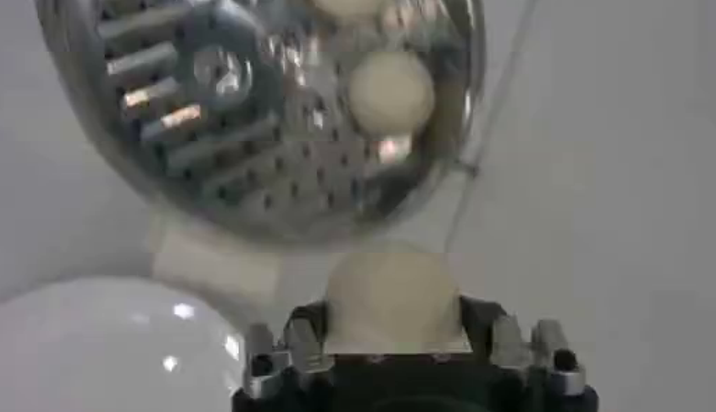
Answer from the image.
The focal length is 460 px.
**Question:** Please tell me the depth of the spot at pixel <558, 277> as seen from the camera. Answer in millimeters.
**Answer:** 460

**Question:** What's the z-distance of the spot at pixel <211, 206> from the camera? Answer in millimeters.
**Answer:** 344

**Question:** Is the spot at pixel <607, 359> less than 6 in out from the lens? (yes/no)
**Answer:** No.

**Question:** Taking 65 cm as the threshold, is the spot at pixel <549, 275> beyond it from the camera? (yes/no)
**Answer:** No.

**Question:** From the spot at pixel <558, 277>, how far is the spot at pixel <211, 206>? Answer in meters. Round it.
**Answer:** 0.34

